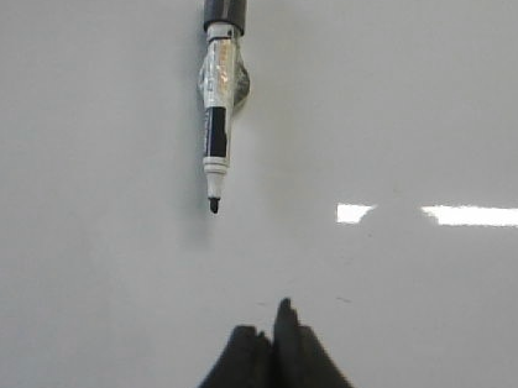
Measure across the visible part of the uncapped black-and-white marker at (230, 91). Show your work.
Actual size ≈ 3.0 cm
Endpoints: (199, 91), (249, 91)
Size in pixels = 249 - 199 = 50 px
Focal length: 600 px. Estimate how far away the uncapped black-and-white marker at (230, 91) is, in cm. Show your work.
Depth = focal length * actual size / size in pixels = 600 * 3.0 / 50 = 36.0 cm
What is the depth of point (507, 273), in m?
0.35
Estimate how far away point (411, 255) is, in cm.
34.9
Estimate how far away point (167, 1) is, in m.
0.36
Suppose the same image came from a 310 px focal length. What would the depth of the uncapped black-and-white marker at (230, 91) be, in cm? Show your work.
Depth = focal length * actual size / size in pixels = 310 * 3.0 / 50 = 18.6 cm
